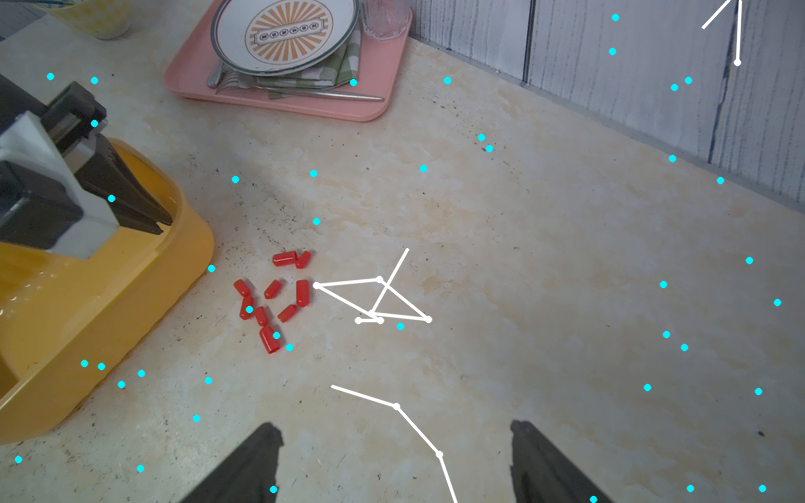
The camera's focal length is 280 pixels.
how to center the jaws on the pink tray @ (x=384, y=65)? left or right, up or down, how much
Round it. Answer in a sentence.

Move 2 centimeters to the left and 14 centimeters up.

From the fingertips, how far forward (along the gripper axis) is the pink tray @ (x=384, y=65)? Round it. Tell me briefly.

39 centimeters or so.

